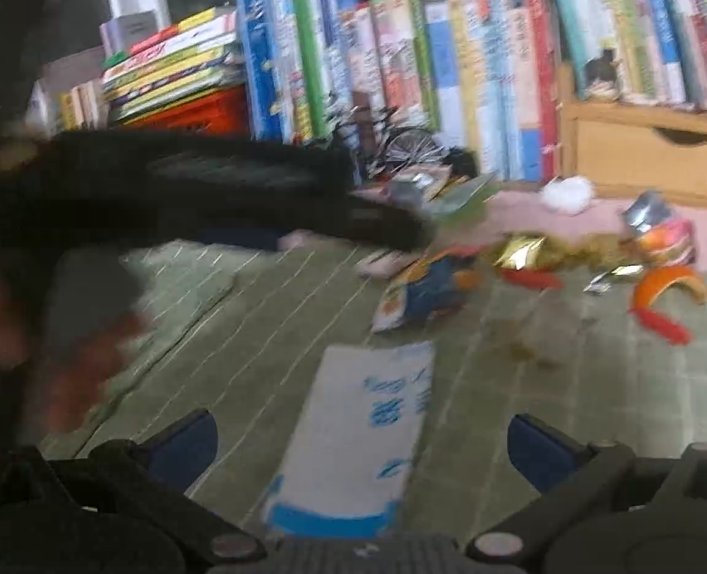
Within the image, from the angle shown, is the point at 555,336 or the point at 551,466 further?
the point at 555,336

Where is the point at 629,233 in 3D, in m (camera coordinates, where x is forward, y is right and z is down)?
(0.264, 0.185, -0.038)

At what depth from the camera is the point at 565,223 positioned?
1.147 feet

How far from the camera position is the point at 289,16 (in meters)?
0.437

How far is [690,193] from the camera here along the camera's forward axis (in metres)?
0.351

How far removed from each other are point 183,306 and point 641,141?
43.3 centimetres

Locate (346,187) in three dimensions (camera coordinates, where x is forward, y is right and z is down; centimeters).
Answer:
(13.8, -0.2, -3.1)

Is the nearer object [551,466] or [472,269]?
[551,466]

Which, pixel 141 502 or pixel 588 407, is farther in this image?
pixel 588 407

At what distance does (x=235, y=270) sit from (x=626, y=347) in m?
0.292

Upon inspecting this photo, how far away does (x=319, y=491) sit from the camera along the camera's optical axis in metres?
0.176

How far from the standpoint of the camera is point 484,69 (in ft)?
1.380

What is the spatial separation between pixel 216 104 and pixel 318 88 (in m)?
0.121

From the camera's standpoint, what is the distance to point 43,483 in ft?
0.201

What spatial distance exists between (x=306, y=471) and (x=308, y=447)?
14 millimetres

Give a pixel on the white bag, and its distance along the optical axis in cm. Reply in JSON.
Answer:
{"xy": [361, 435], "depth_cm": 19.9}

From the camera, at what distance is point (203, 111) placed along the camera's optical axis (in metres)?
0.500

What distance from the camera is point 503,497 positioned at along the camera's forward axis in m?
0.158
